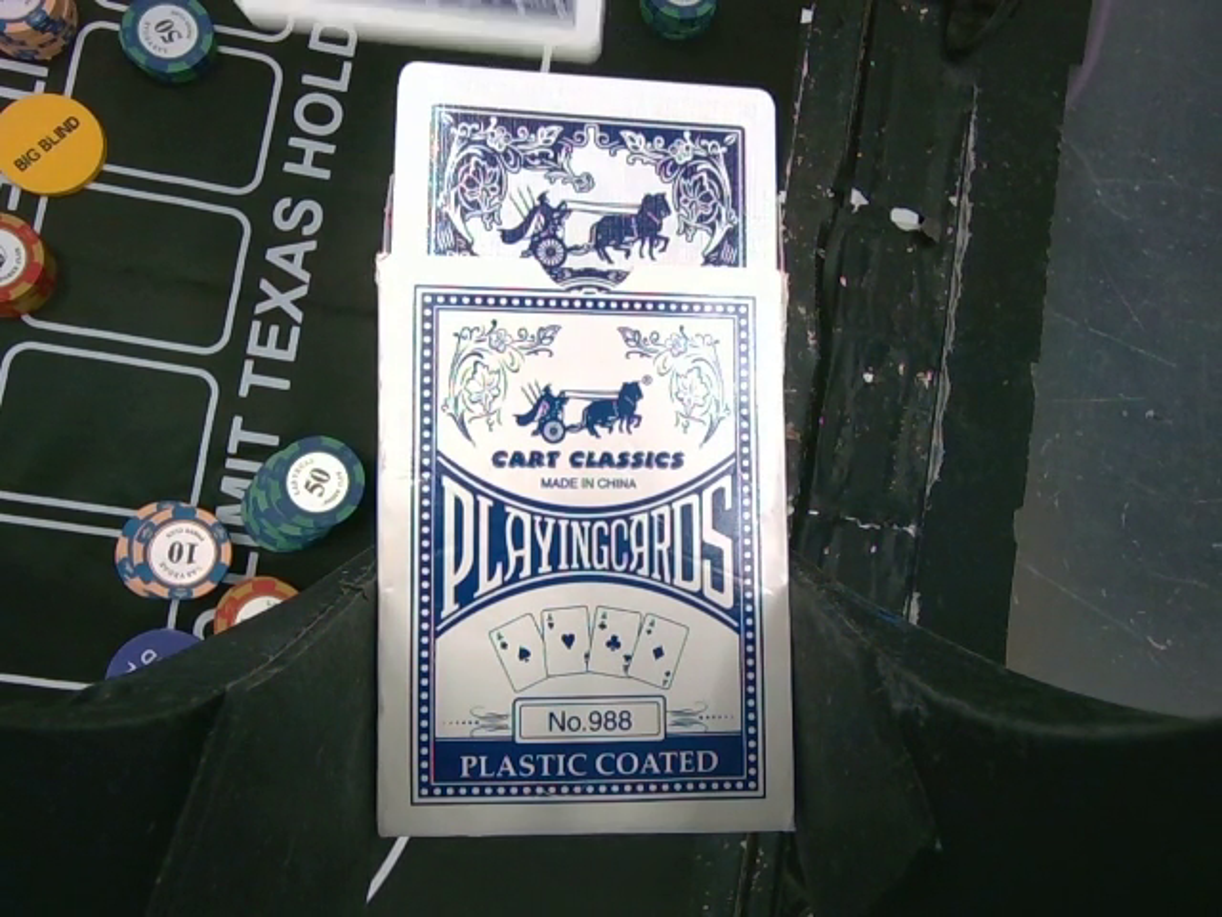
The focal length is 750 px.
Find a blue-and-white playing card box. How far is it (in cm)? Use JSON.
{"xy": [587, 575], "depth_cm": 11.3}
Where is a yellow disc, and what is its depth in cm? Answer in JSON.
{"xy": [50, 146], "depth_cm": 34.1}
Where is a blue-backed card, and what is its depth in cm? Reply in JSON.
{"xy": [587, 182], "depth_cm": 12.0}
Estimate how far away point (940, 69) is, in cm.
41.4
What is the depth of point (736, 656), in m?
0.11
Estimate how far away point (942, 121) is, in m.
0.41
